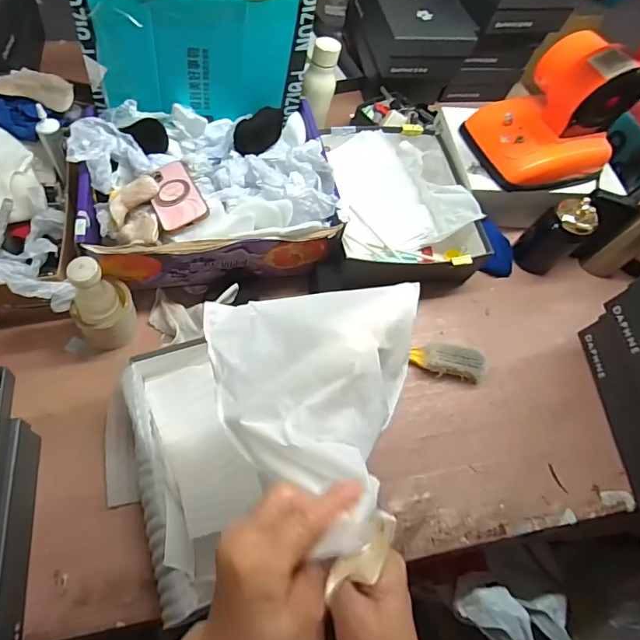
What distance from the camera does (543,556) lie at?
929 mm

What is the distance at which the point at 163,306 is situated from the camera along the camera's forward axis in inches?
27.88

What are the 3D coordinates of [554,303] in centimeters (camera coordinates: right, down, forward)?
(41.4, -4.1, 90.1)

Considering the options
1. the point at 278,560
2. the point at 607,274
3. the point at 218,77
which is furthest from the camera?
the point at 607,274

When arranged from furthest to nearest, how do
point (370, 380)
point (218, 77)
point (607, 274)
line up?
1. point (607, 274)
2. point (218, 77)
3. point (370, 380)

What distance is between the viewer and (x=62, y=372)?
675 mm

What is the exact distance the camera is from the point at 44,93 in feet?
2.237

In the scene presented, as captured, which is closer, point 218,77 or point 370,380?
point 370,380

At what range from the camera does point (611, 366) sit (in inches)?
31.29

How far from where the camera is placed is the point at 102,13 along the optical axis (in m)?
0.566

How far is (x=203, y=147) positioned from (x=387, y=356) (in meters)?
0.520

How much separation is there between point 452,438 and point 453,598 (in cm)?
23.5

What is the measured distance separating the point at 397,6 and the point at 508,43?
248 millimetres

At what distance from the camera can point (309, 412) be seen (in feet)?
1.216

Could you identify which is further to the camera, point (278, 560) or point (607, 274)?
point (607, 274)

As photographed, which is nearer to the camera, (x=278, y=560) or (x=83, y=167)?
(x=278, y=560)

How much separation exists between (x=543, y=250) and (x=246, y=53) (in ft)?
2.047

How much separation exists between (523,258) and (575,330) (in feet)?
0.490

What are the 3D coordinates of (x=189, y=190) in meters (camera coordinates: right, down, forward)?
(-0.204, -0.201, 0.653)

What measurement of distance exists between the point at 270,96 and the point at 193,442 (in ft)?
1.914

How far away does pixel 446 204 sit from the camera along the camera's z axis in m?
0.833

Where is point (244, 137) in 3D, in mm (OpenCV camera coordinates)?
(-127, -304, 701)

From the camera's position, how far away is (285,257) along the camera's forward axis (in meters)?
0.726
